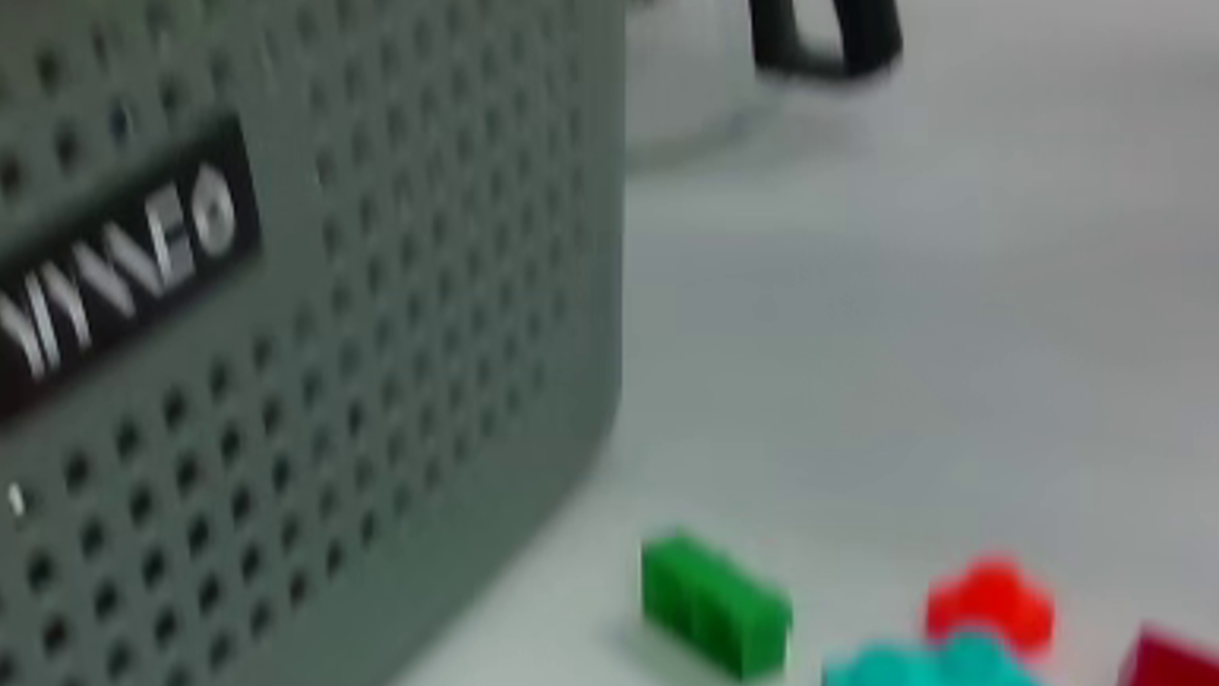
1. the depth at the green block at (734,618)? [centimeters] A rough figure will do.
34 centimeters.
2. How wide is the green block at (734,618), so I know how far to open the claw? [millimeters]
17 millimeters.
